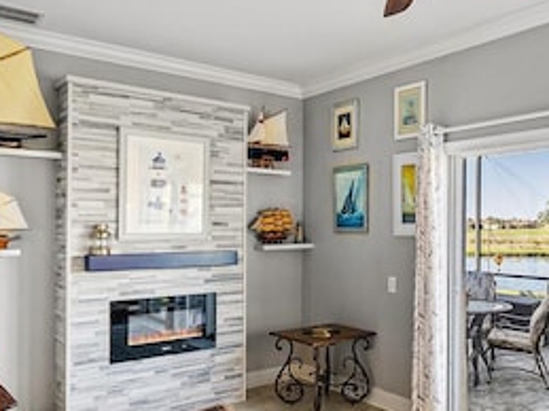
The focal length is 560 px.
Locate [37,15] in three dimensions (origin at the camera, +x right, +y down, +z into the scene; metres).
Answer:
(-1.42, -1.19, 4.17)

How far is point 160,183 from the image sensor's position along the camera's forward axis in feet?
15.2

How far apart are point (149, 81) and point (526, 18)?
9.88 feet

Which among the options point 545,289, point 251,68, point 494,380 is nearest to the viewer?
point 545,289

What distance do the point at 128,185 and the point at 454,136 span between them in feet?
8.00

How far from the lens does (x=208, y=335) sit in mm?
4775

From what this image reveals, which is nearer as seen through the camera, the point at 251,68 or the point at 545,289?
the point at 545,289

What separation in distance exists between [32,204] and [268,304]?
2014 mm

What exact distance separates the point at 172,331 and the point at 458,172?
8.43ft

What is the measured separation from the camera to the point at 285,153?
5327 mm

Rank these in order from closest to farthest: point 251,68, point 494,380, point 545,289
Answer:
point 545,289 < point 494,380 < point 251,68

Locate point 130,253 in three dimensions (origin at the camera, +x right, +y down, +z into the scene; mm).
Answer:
(-988, 374, 4522)

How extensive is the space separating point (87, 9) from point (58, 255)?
5.66 feet

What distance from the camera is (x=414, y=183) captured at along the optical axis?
167 inches

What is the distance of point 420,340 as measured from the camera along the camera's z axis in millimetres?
3866

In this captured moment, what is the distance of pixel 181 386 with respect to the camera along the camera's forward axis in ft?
15.1

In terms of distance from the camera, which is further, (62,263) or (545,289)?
(62,263)

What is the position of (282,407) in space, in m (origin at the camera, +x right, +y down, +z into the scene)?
(0.11, 1.66, 4.55)

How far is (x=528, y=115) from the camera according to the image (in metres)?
3.28

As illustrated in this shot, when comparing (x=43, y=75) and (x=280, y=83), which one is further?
(x=280, y=83)

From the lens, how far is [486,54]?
3.65 m

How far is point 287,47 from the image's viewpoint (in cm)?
444

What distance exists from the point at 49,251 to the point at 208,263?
1089 mm
